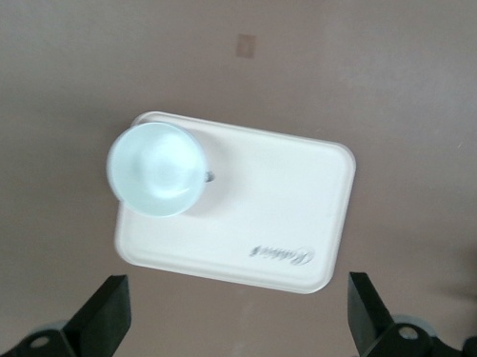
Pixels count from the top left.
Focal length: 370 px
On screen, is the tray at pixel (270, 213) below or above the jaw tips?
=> above
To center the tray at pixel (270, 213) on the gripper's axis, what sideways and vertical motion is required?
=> 1.9 cm to the right, 7.0 cm down
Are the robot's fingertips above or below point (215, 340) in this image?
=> above
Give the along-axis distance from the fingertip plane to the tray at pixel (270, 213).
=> 34.8 cm
